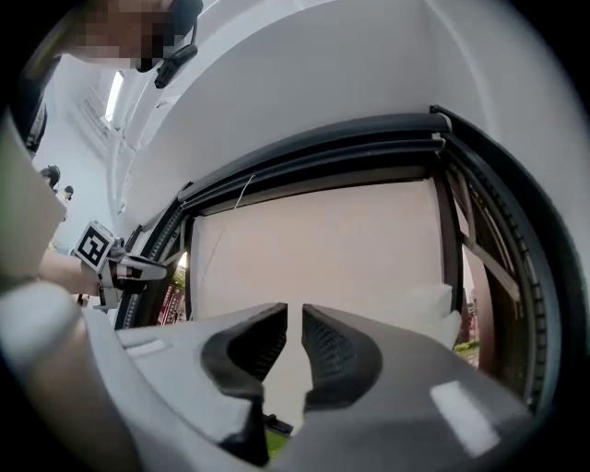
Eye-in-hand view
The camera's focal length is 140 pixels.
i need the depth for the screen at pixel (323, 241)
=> 32 cm
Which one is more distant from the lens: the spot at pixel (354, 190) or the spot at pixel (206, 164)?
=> the spot at pixel (206, 164)
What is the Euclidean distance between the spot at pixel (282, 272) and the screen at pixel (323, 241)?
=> 13 cm
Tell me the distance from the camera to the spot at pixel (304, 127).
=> 31 cm
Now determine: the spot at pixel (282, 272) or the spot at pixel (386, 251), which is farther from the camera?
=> the spot at pixel (282, 272)
